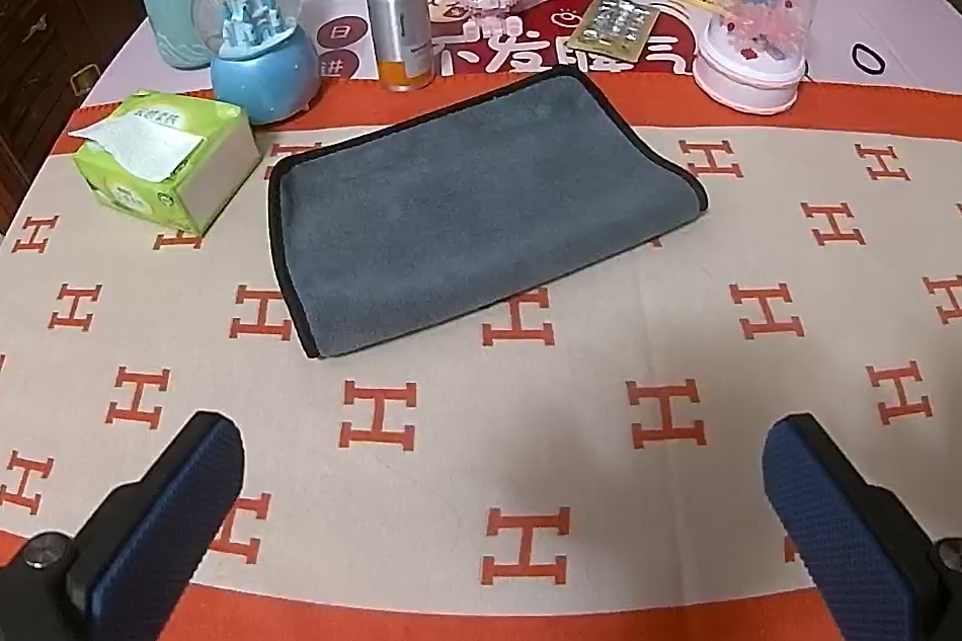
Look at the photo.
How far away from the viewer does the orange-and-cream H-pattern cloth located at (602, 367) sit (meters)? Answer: Around 0.378 m
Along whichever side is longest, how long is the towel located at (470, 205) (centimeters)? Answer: Around 29.6 cm
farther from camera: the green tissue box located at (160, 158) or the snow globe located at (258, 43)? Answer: The snow globe
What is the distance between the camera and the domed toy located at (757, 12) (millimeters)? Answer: Around 470 mm
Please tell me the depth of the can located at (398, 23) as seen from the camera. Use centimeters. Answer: Around 50.1 cm
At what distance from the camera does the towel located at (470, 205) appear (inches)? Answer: Around 17.6 in
